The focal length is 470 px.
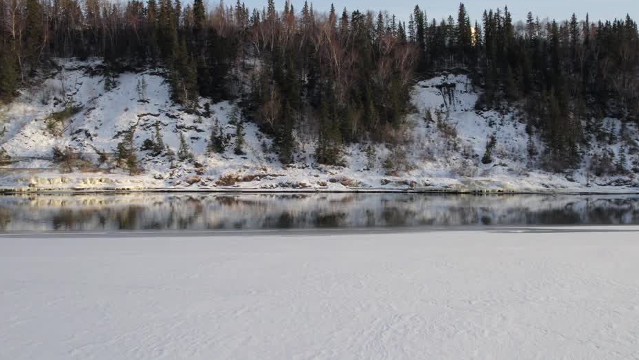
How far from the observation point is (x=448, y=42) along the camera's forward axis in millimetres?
76425

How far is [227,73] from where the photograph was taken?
55.5 m

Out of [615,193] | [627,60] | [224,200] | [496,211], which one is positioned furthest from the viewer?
[627,60]

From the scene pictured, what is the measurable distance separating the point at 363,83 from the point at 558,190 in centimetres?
2351

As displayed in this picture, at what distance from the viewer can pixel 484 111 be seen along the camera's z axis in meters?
53.8

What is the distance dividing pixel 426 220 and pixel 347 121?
1082 inches

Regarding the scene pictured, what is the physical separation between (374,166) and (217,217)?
82.1ft

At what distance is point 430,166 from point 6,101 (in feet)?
143

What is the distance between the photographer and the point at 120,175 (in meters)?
40.8

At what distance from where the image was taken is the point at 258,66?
188ft

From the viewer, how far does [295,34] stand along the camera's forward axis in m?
60.9

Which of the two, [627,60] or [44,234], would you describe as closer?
[44,234]

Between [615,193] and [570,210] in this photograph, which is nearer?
[570,210]

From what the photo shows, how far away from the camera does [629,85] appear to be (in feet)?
176

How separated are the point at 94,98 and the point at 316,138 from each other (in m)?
24.7

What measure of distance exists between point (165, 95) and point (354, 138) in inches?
847

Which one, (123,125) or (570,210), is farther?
(123,125)

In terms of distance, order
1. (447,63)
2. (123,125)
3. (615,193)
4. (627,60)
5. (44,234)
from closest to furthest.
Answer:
(44,234)
(615,193)
(123,125)
(627,60)
(447,63)

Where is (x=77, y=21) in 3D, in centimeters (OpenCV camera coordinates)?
(-3429, -2255, 6714)

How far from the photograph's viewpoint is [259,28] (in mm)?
59567

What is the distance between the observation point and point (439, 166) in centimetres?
4567

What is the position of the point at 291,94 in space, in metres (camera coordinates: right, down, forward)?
(-2.96, -9.25, 50.78)

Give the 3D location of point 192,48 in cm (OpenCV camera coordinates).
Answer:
(-1624, -1683, 6007)
